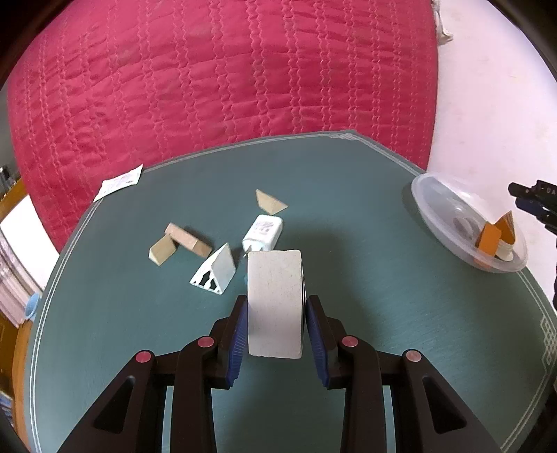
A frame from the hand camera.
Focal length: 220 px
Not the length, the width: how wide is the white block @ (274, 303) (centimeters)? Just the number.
3.0
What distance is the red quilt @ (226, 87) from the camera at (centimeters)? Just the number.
45.1
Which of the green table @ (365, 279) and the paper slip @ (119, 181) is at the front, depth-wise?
green table
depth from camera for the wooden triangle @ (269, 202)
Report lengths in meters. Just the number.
0.264
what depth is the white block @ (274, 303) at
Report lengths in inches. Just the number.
4.3
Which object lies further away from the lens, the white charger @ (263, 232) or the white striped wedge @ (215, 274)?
white charger
